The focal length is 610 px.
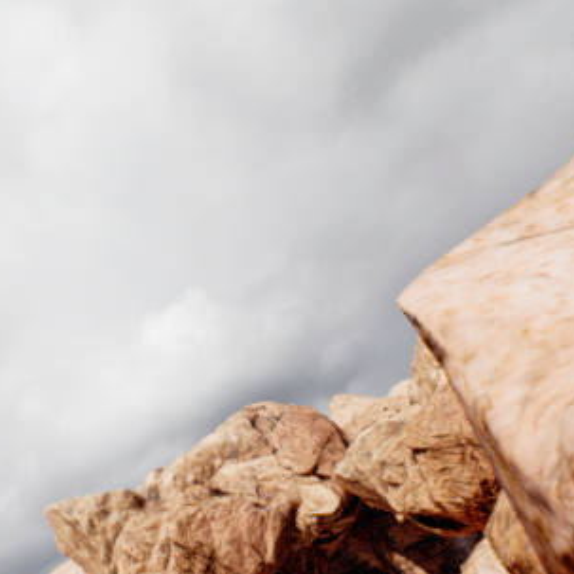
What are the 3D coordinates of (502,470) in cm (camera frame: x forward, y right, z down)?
(903, 315, 279)

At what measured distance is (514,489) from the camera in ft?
28.9

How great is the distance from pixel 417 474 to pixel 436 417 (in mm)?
6608

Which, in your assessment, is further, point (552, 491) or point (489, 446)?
point (489, 446)

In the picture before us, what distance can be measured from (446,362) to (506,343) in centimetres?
102

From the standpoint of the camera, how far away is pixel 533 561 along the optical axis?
59.9ft

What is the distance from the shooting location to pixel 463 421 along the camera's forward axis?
209ft

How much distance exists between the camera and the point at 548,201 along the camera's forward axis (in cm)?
1479

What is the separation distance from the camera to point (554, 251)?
11769mm

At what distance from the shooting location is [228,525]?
74.9 m

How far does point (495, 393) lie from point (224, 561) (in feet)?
239

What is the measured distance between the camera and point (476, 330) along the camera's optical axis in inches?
397

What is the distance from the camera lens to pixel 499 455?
28.6 ft

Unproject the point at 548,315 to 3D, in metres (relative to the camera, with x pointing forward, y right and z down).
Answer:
(9.81, 3.94, 0.55)

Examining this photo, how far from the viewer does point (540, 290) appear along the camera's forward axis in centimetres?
1061

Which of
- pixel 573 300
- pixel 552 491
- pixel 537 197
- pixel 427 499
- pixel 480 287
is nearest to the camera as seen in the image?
pixel 552 491

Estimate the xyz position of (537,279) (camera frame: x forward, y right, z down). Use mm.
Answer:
(10959, 4180, 8)

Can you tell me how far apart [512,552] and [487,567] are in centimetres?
4576

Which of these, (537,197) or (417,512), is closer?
(537,197)

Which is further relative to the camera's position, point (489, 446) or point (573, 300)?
point (573, 300)

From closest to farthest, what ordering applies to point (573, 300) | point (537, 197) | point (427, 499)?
point (573, 300), point (537, 197), point (427, 499)

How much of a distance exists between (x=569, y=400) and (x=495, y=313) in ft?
8.50

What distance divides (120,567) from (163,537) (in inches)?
263
